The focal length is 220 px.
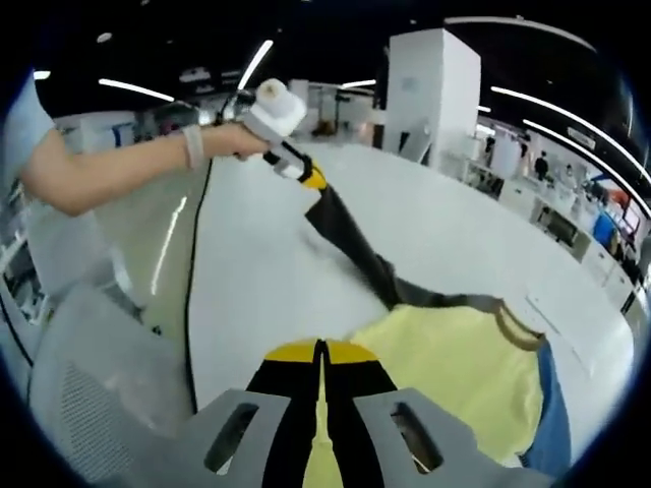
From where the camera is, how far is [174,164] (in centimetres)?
22.9

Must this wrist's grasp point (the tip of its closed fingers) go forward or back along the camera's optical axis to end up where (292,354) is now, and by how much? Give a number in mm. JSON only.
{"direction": "back", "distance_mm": 37}

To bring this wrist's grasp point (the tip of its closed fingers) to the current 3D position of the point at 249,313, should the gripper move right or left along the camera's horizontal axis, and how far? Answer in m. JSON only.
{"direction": "left", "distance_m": 0.112}

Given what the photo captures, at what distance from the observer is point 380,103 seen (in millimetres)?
2805

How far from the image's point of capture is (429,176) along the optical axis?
954 millimetres

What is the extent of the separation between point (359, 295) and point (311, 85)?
7294 mm

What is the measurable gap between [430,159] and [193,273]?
2.842 metres

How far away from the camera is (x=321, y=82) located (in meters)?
5.542

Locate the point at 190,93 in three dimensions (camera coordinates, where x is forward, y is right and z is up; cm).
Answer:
(404.2, -364.5, 421.8)

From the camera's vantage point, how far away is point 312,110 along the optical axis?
19.792ft

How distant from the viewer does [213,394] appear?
0.173 m

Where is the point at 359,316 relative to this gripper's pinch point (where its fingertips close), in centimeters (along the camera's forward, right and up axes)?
(15.5, 4.0, -4.4)

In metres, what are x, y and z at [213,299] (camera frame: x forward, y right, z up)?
(0.292, -0.166, -0.083)

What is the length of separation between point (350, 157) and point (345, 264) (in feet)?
3.196

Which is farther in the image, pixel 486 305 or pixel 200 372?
pixel 486 305

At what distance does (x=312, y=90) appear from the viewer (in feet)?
18.426

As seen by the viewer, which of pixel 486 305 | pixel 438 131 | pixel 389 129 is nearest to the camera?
pixel 486 305

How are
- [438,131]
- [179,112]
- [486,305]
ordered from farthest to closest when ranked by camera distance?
[179,112] → [438,131] → [486,305]

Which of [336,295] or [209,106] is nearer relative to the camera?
[336,295]

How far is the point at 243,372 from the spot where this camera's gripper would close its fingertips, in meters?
0.157

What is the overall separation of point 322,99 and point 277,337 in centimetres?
745.5

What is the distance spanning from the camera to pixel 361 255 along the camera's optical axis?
0.347m

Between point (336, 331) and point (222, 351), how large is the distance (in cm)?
14.8

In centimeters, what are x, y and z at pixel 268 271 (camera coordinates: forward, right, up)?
(35.2, -9.0, -4.6)

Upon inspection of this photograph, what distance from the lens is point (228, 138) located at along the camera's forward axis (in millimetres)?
242

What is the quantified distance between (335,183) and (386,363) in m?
0.635
